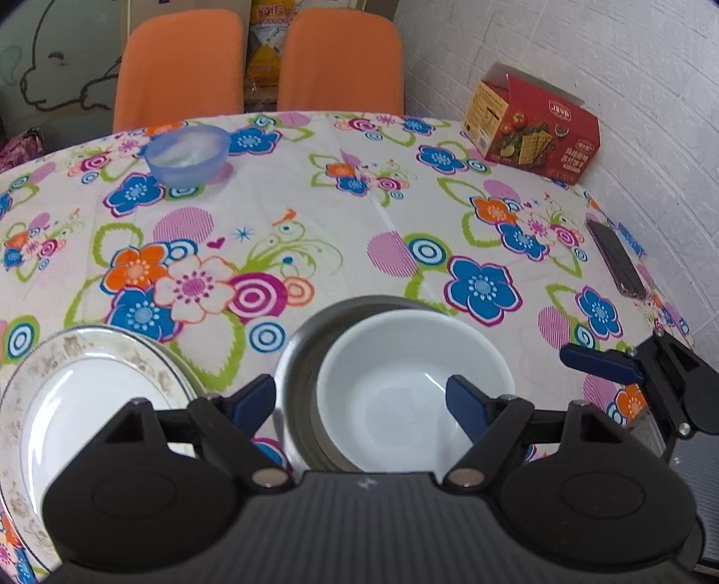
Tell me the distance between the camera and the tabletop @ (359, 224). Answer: 13.4in.
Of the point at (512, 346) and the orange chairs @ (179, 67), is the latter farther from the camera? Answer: Yep.
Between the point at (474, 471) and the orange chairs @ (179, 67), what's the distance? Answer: 38.4in.
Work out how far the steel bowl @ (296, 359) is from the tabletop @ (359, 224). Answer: 7.4in.
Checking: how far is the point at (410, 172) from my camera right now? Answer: 16.8in.
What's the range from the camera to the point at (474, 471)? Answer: 2.5in.
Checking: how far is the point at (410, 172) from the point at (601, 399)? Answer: 14.3in.
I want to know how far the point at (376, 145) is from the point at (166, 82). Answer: 25.8in.
